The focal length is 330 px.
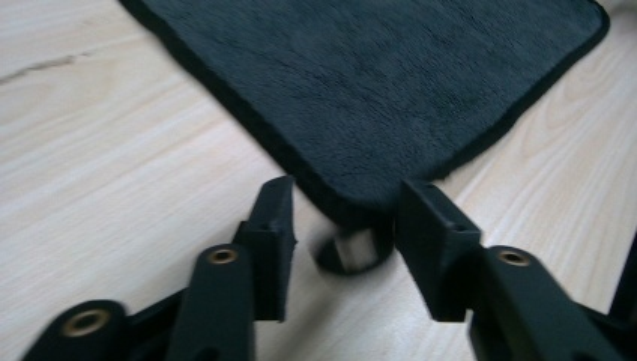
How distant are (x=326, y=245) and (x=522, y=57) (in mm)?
218

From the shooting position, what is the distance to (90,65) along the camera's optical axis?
163 millimetres

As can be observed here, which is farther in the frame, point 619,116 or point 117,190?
point 619,116

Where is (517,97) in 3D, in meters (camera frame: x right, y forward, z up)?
(0.134, 0.218, 0.056)

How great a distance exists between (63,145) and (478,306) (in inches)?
6.49

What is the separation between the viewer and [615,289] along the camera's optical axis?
157 mm

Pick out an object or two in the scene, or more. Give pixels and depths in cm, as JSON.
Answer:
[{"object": "mat", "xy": [376, 91], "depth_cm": 19.2}]

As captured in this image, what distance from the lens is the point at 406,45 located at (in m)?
0.221

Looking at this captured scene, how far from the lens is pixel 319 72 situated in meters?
0.190

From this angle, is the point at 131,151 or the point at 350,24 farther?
the point at 350,24

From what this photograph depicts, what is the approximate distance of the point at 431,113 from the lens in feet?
0.627

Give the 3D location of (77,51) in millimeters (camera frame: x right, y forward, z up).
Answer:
(-123, 165, 66)

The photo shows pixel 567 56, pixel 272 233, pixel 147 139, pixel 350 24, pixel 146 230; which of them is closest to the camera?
pixel 272 233

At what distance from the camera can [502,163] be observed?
0.611 feet

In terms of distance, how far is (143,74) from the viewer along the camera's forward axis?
167 mm

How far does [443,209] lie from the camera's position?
3.16 inches

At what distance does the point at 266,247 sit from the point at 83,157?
11.3 cm

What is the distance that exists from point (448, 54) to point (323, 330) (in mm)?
197
